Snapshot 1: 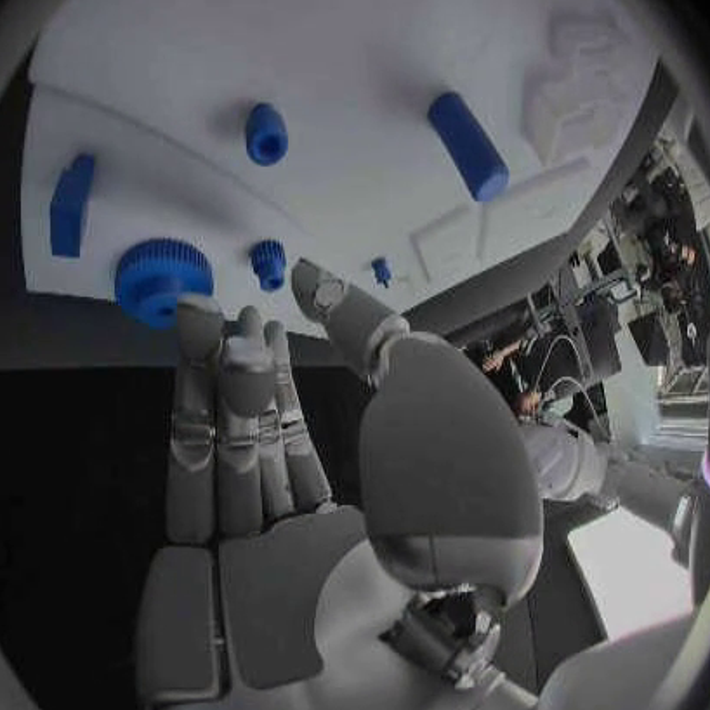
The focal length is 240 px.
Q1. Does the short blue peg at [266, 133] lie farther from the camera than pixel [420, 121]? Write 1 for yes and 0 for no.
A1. 0

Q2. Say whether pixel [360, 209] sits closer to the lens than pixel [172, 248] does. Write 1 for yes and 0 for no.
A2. 0

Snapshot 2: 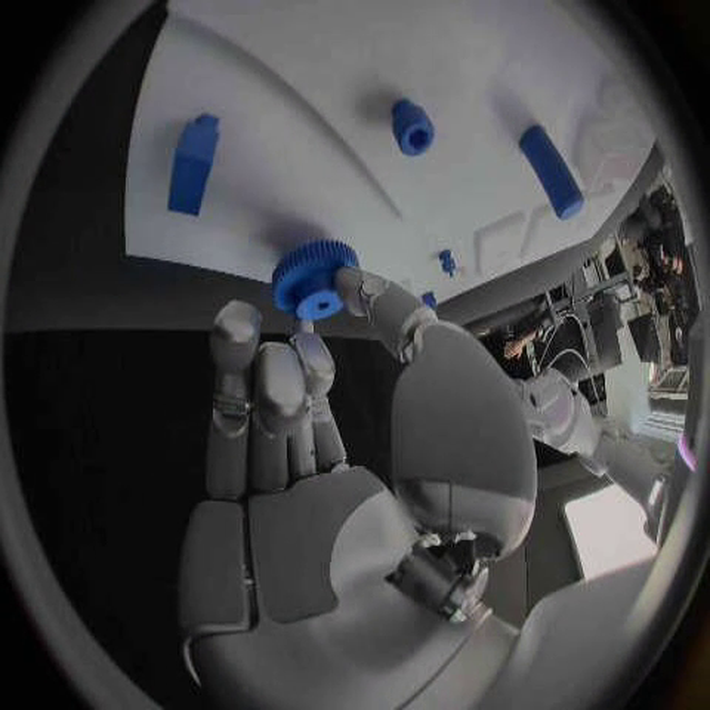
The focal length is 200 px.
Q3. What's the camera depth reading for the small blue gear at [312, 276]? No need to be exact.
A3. 5 inches

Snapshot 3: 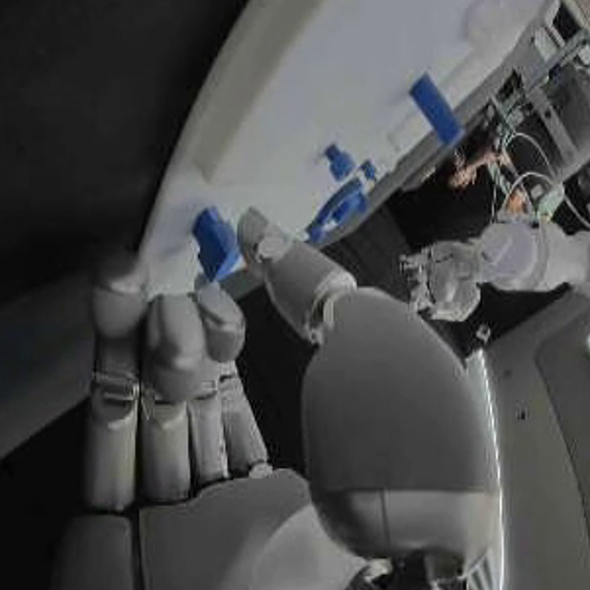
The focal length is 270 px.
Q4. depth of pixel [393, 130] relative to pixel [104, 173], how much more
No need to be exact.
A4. 6 inches

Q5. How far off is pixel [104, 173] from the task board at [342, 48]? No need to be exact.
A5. 3 inches

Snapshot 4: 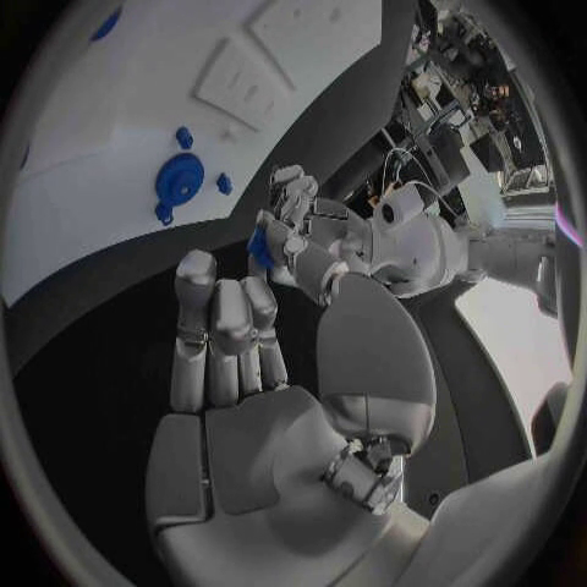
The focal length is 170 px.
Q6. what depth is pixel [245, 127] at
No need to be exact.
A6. 6 inches

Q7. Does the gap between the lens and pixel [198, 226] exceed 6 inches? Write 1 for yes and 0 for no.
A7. 1

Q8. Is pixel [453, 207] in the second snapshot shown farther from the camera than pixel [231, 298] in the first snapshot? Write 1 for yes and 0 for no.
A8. 0

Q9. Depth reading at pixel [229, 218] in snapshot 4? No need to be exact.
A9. 14 inches

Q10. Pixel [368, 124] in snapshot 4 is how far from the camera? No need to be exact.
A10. 14 inches

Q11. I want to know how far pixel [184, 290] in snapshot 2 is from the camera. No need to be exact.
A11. 5 inches

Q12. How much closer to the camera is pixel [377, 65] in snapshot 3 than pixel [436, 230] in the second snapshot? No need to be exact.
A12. 2 inches

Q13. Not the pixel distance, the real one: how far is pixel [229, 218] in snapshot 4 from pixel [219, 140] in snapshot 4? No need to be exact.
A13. 8 inches

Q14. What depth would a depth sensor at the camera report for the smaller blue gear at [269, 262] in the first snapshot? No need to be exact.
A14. 5 inches

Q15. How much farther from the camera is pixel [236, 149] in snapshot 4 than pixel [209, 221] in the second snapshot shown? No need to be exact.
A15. 4 inches

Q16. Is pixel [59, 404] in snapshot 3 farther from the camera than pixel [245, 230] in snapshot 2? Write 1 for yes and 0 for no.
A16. 1

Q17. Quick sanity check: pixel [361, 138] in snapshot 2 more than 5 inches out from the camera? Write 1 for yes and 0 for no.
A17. 0

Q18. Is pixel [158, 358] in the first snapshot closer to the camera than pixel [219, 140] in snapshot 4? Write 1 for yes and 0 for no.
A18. 0

